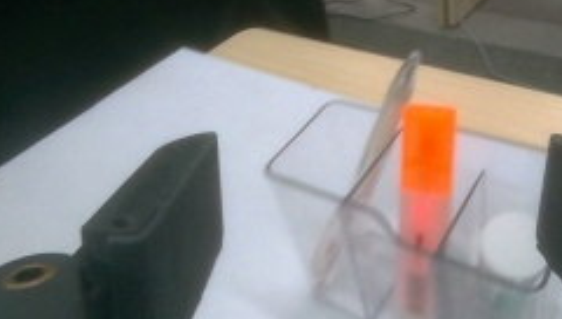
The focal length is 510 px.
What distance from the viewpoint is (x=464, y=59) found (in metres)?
1.607

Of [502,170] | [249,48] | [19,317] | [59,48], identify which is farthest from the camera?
[59,48]

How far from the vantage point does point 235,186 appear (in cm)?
39.1

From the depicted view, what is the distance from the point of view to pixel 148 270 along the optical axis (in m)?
0.069

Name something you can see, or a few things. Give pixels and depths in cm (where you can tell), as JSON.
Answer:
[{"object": "orange highlighter", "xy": [422, 191], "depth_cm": 23.2}, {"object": "white-capped tube", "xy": [511, 240], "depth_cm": 19.1}, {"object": "slim clear pen", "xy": [389, 130]}]

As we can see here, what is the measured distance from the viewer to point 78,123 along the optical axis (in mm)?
512

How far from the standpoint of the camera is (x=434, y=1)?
1.938 meters

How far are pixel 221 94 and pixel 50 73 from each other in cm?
74.8

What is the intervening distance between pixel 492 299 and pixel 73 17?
3.621 ft

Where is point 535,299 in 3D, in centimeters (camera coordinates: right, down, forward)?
(9.5, 5.2, 18.3)

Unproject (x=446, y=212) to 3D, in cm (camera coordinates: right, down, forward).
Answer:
(7.6, 2.4, 22.9)

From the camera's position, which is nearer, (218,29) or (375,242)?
(375,242)

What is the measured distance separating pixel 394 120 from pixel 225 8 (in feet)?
4.225

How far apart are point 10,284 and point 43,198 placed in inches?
15.82

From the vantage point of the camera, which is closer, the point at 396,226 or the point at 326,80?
the point at 396,226

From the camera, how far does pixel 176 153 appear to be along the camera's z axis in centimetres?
9.0

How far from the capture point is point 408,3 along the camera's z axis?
1.967 m

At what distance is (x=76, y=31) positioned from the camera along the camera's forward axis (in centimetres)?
111.5
